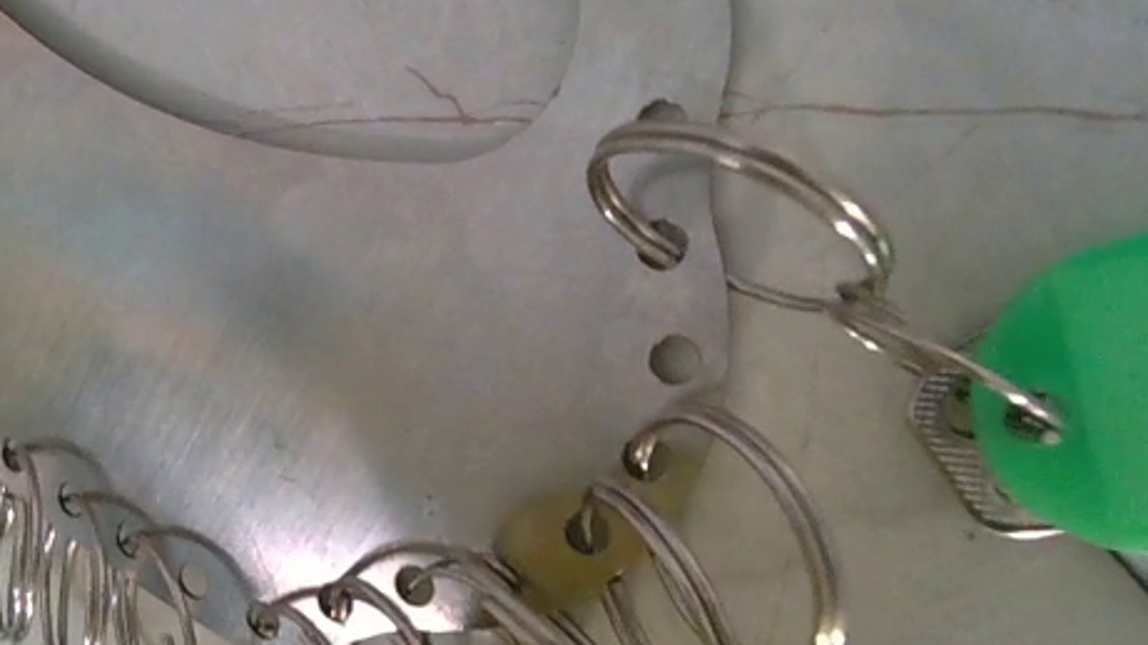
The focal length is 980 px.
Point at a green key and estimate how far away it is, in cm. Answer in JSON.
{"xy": [1119, 334], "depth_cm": 6.6}
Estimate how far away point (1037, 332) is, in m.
0.070
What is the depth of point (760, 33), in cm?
7.8
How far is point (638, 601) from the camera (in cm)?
9.1
